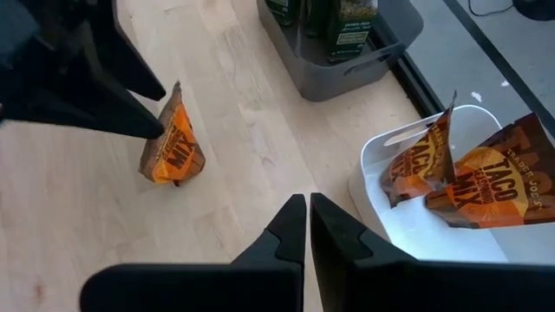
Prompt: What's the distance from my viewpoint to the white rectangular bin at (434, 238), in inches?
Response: Roughly 11.6 in from the viewpoint.

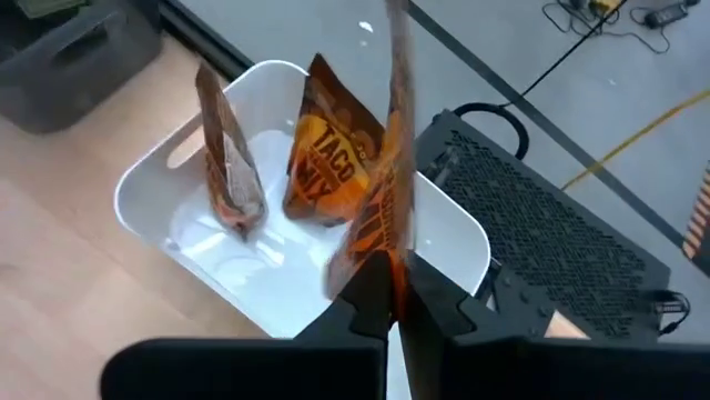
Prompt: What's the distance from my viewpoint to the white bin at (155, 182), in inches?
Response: Roughly 8.2 in from the viewpoint.

